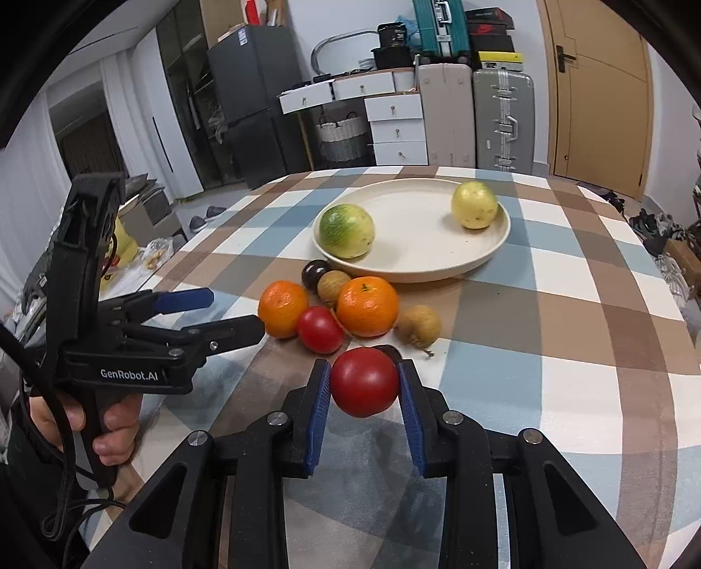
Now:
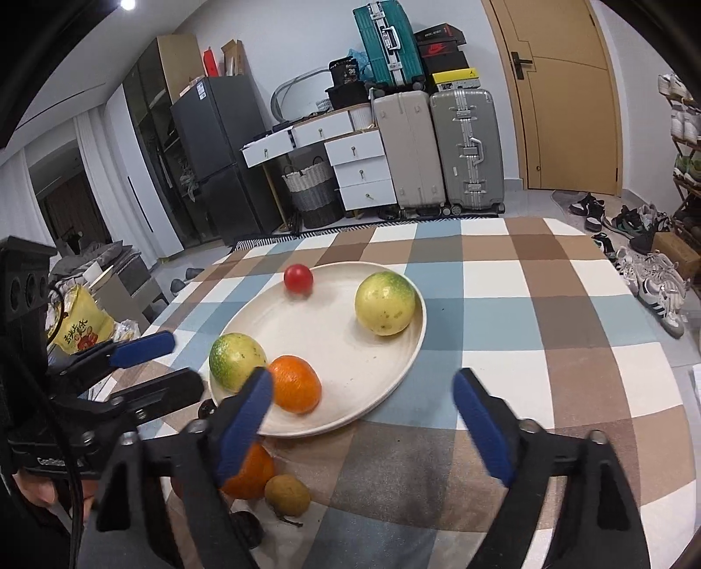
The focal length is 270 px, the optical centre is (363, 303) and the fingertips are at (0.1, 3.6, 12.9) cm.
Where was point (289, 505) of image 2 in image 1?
[428, 329]
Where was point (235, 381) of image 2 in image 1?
[354, 239]
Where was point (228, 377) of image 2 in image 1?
[348, 234]
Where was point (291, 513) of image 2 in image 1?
[428, 338]
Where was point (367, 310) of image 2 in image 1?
[465, 204]
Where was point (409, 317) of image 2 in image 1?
[492, 218]
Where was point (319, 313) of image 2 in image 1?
[413, 210]
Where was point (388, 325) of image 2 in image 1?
[482, 217]
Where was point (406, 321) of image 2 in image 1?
[490, 220]
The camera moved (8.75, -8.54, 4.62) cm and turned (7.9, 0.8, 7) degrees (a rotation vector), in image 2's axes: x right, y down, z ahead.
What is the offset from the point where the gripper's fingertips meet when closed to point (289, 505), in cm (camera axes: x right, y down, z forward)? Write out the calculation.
Match in image 1: (428, 329)
Lens distortion: too large to triangulate
Depth by eye ≈ 12.1 cm
Right of the camera ≈ -4.3 cm
Down from the camera ≈ 11.9 cm
Offset = (right, down, depth) - fingertips = (-4.3, 11.9, 12.1) - (0.1, 3.6, 12.9) = (-4.4, 8.3, -0.8) cm
Is that point where the fingertips would close? no
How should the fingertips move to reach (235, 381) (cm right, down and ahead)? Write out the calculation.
Match in image 1: (354, 239)
Lens distortion: too large to triangulate
Depth by eye ≈ 20.0 cm
Right of the camera ≈ -10.6 cm
Down from the camera ≈ 6.6 cm
Offset = (right, down, depth) - fingertips = (-10.6, 6.6, 20.0) - (0.1, 3.6, 12.9) = (-10.7, 3.0, 7.1) cm
Is that point where the fingertips would close? no
